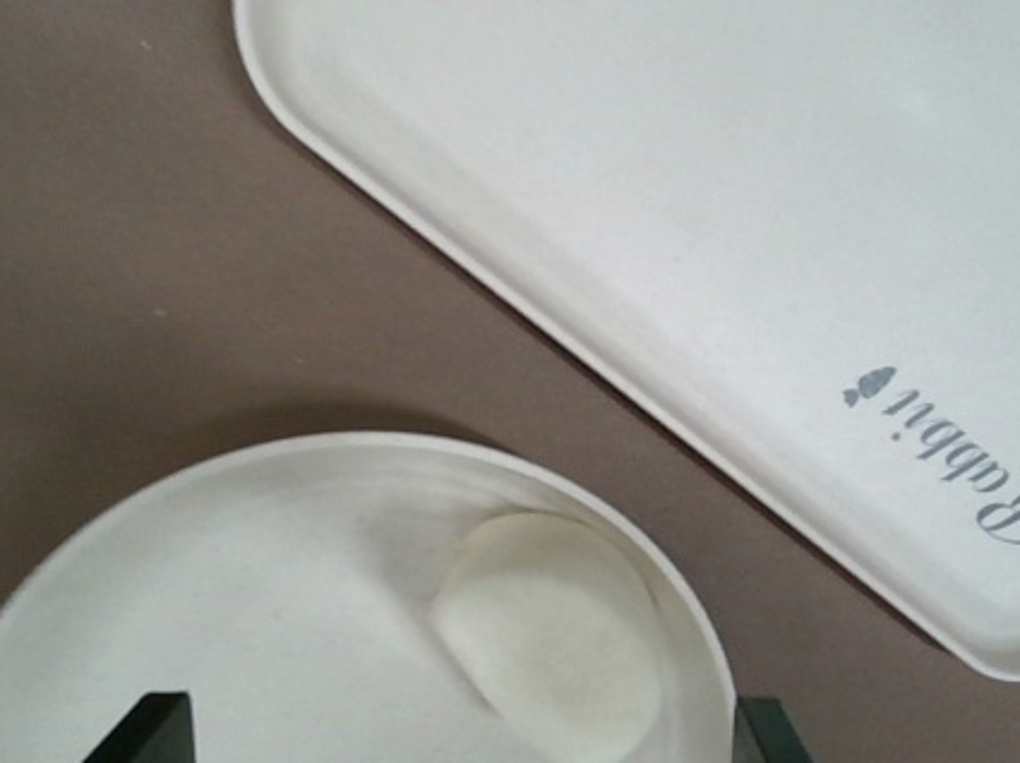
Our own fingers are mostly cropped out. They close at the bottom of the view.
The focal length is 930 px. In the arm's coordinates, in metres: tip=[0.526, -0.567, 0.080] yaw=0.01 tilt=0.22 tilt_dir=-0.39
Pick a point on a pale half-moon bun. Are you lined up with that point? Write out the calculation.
Pale half-moon bun: at (553, 637)
Where the gripper would land: (428, 620)
Gap right in the image ≈ 0.028 m
Gap up in the image ≈ -0.002 m
Image right, in the arm's axes = (cos(yaw), sin(yaw)) = (cos(0.01), sin(0.01)) = (1.000, 0.010)
Image up, in the arm's axes = (-sin(yaw), cos(yaw)) = (-0.010, 1.000)
Move = gap right × image right + gap up × image up = 0.028 × (1.000, 0.010) + (-0.002) × (-0.010, 1.000) = (0.028, -0.002) m
New position = tip + move = (0.526, -0.567) + (0.028, -0.002) = (0.554, -0.569) m
Length of the move = √(0.028² + (-0.002)²) = 0.028 m
Lined up (within 0.02 m)? 0.028 ≥ 0.02, so no
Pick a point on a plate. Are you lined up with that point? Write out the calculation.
Plate: at (226, 632)
Where the gripper would land: (428, 620)
Gap right in the image ≈ -0.049 m
Gap up in the image ≈ -0.008 m
Image right, in the arm's axes = (cos(yaw), sin(yaw)) = (cos(0.01), sin(0.01)) = (1.000, 0.010)
Image up, in the arm's axes = (-sin(yaw), cos(yaw)) = (-0.010, 1.000)
Move = gap right × image right + gap up × image up = -0.049 × (1.000, 0.010) + (-0.008) × (-0.010, 1.000) = (-0.049, -0.008) m
New position = tip + move = (0.526, -0.567) + (-0.049, -0.008) = (0.477, -0.575) m
Length of the move = √((-0.049)² + (-0.008)²) = 0.050 m
Lined up (within 0.02 m)? 0.050 ≥ 0.02, so no
